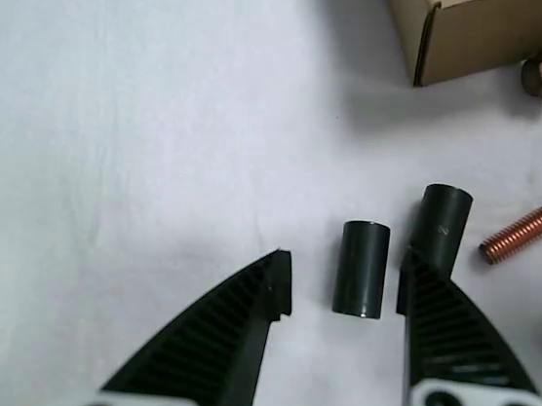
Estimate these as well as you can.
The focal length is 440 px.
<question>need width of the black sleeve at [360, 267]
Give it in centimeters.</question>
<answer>1.7 centimeters</answer>
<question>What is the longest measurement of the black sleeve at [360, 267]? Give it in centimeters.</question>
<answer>3.3 centimeters</answer>
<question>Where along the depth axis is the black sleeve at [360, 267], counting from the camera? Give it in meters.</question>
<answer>0.156 meters</answer>
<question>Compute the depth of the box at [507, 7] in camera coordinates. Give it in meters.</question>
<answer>0.147 meters</answer>
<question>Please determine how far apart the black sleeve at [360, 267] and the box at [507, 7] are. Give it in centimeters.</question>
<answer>10.0 centimeters</answer>
